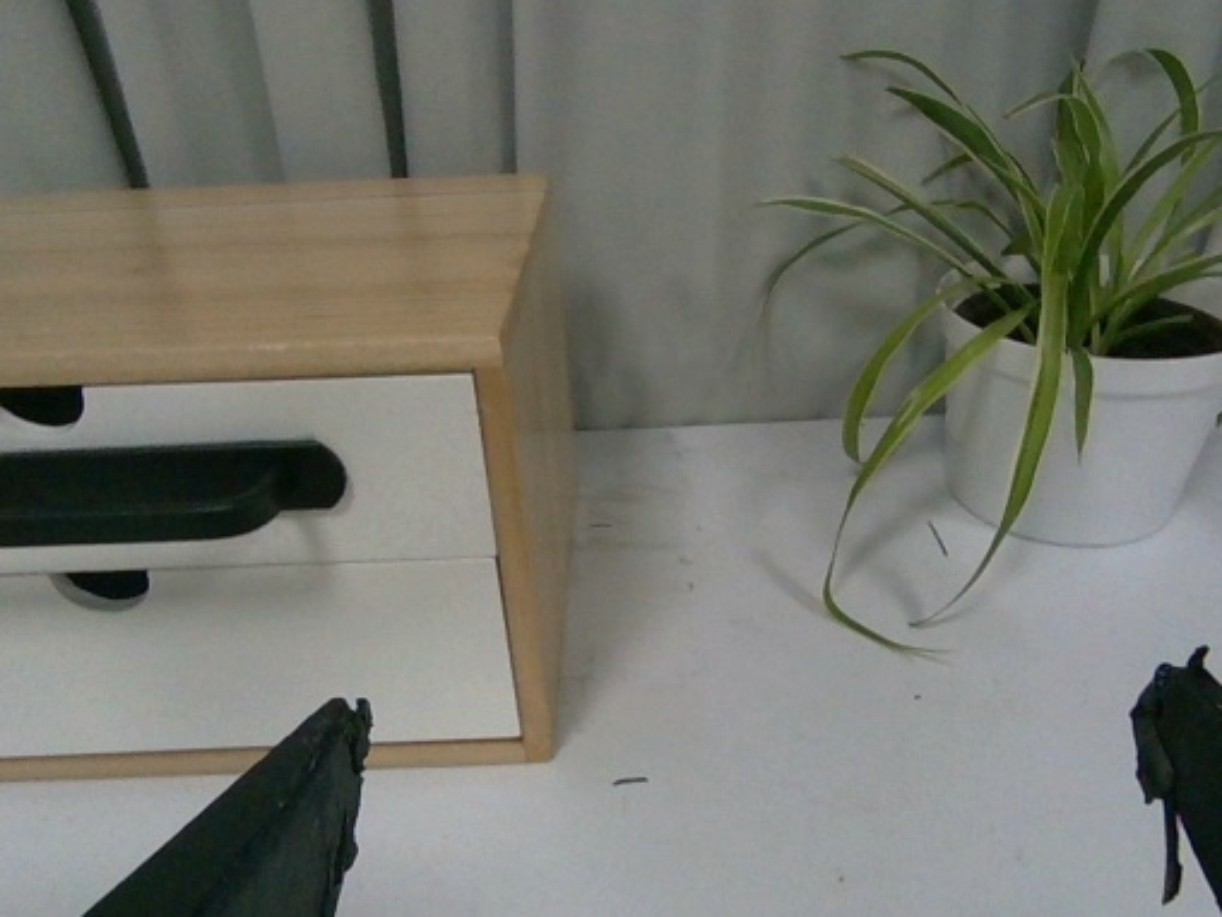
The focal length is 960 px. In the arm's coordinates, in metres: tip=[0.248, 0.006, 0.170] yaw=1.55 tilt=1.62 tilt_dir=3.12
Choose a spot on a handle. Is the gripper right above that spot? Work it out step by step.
Handle: pixel (95, 497)
Where the gripper would land: below the image
Error right in the image ≈ -0.209 m
Error up in the image ≈ 0.225 m
Image right, in the arm's axes = (cos(yaw), sin(yaw)) = (cos(1.55), sin(1.55)) = (0.021, 1.000)
Image up, in the arm's axes = (-sin(yaw), cos(yaw)) = (-1.000, 0.021)
Move = error right * image right + error up * image up = -0.209 * (0.021, 1.000) + 0.225 * (-1.000, 0.021) = (-0.229, -0.204) m
Target = tip + move = (0.248, 0.006) + (-0.229, -0.204) = (0.019, -0.198) m
Distance to move = sqrt((-0.229)^2 + (-0.204)^2) = 0.307 m
Lined up (within 0.02 m)? 0.307 >= 0.02, so no
